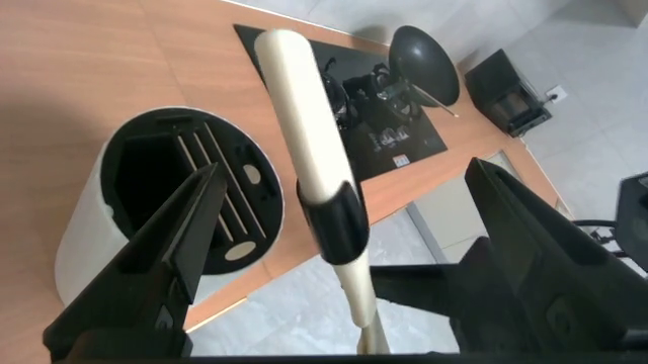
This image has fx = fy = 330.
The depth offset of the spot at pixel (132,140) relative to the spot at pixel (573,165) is -4 feet.
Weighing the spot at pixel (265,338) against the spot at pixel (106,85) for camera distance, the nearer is the spot at pixel (106,85).
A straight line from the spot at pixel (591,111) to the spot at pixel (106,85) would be 6 feet long.
